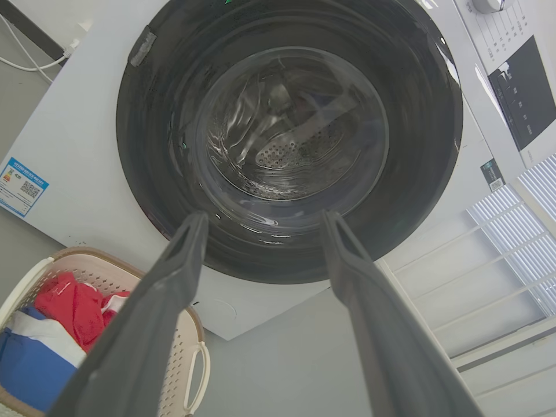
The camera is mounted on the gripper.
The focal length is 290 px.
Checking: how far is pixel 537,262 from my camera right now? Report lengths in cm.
around 154.9 cm

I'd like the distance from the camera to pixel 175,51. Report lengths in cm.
around 34.2 cm

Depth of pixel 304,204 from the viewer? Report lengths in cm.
around 54.8 cm

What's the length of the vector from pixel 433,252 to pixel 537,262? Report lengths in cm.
around 52.6 cm

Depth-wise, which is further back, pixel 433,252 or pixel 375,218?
pixel 433,252

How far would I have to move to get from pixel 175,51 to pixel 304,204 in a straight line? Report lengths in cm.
around 32.9 cm

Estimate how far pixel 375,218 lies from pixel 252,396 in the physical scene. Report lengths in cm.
around 57.9 cm

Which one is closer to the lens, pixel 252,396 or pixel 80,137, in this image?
pixel 80,137

